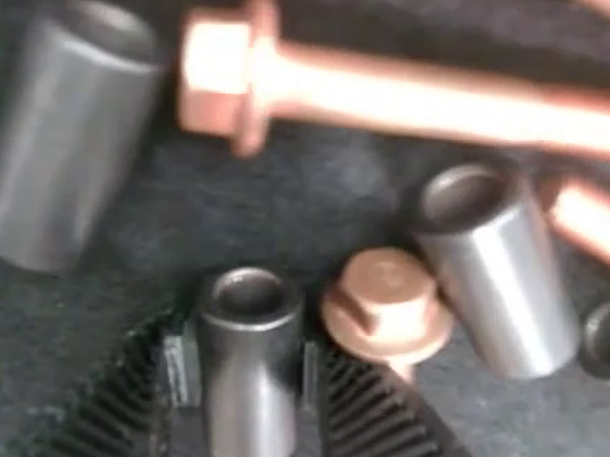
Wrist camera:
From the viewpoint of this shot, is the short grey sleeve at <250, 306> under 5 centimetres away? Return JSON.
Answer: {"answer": false}
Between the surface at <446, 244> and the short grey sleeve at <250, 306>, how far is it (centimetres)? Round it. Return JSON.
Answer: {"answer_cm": 3}
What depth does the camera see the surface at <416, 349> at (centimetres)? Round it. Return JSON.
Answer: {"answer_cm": 11}
